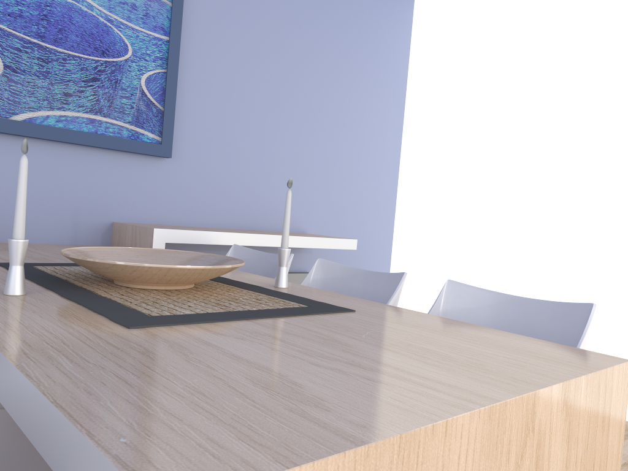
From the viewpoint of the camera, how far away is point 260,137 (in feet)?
10.8

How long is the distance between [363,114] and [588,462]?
317cm

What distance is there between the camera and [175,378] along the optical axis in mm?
717

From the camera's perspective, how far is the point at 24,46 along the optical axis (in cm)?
234

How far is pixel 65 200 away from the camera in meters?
2.57

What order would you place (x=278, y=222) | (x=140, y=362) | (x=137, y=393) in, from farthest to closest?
(x=278, y=222) > (x=140, y=362) > (x=137, y=393)

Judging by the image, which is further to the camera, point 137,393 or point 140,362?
point 140,362

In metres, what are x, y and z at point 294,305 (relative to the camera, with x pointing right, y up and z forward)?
(-0.05, -0.18, 1.37)

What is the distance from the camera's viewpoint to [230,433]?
0.55 m

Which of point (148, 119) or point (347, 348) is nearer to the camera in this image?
point (347, 348)

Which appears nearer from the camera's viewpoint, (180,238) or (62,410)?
(62,410)

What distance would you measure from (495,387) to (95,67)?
2388mm

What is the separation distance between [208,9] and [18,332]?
2524mm

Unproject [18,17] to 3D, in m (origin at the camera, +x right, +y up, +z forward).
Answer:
(-1.26, 0.93, 2.31)

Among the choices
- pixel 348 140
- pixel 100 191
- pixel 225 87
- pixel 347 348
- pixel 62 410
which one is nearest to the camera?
pixel 62 410

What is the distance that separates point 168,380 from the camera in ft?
2.31

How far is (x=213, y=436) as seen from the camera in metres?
0.54

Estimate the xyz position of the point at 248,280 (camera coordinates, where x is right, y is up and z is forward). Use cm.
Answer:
(-22, -15, 181)

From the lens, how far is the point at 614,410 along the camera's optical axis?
1031 millimetres

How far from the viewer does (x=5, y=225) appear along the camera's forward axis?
2.41 metres

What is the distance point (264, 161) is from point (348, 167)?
0.73 metres

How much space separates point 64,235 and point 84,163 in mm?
359

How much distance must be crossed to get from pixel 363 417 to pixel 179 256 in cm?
122
